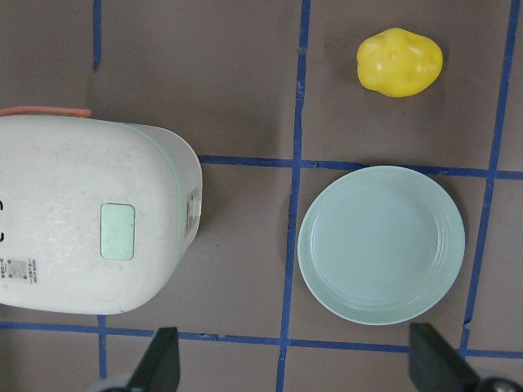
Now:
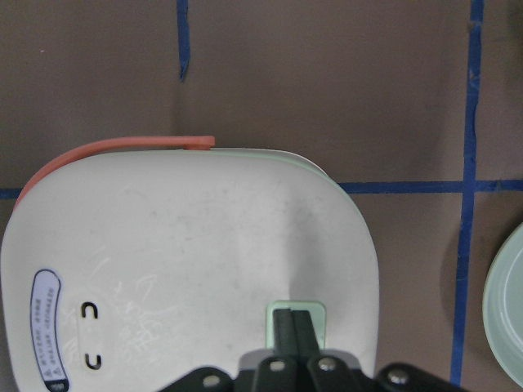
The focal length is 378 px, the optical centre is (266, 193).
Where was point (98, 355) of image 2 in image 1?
[2, 232]
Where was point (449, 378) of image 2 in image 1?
[282, 303]
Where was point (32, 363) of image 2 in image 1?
out of view
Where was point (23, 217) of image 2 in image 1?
out of view
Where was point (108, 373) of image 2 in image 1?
[7, 243]
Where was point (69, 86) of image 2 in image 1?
[9, 68]
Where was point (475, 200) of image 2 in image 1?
[300, 173]
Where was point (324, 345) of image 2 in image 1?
[134, 230]
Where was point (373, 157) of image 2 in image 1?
[231, 138]
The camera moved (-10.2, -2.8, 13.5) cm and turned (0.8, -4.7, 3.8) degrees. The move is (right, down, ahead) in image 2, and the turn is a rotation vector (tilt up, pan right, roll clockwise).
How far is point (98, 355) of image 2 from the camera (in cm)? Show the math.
In image 1: (2, 232)
Lens distortion: small
With the camera's turn undone = (2, 232) rotated by (-0.8, 4.7, -3.8) degrees = (48, 251)
Parallax in y = 251 - 355 = -104 px
Pixels from centre = 251 - 193 = 58 px
Depth = (focal length × move down - pixels from centre × move ahead) / parallax = (378 × (-2.8) - 58 × 13.5) / (-104) = (-1058.4 - 783) / (-104) = -1841.4 / (-104) = 17.7 cm
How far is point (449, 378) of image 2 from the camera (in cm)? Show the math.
In image 1: (282, 303)
Lens distortion: small
With the camera's turn undone = (282, 303) rotated by (-0.8, 4.7, -3.8) degrees = (321, 307)
Parallax in x = 321 - 449 = -128 px
Pixels from centre = 321 - 266 = 55 px
Depth = (focal length × move right - pixels from centre × move ahead) / parallax = (378 × (-10.2) - 55 × 13.5) / (-128) = (-3855.6 - 742.5) / (-128) = -4598.1 / (-128) = 35.9 cm
